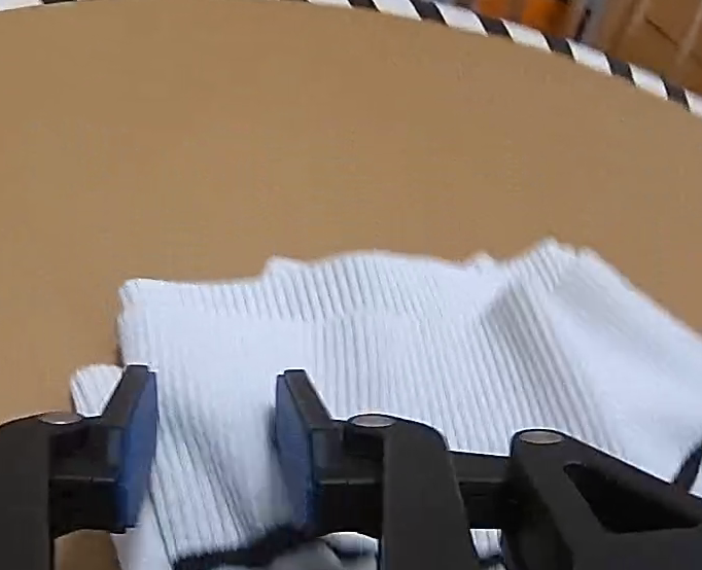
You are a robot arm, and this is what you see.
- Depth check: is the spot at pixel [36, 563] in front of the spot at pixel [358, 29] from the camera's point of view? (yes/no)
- Yes.
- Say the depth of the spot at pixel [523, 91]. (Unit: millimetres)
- 394mm.
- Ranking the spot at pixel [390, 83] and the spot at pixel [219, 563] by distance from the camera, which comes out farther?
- The spot at pixel [390, 83].
